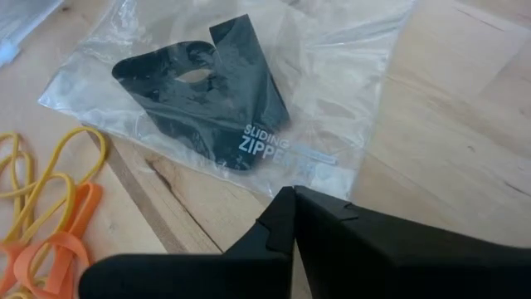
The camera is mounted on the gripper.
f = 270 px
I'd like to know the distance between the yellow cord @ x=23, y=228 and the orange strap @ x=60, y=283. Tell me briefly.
~1.9 inches

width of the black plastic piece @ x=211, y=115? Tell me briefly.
I'd put it at 2.5 inches.

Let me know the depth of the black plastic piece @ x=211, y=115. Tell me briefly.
Roughly 5.2 inches.

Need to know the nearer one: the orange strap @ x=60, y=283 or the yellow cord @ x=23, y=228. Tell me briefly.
Should be the orange strap.

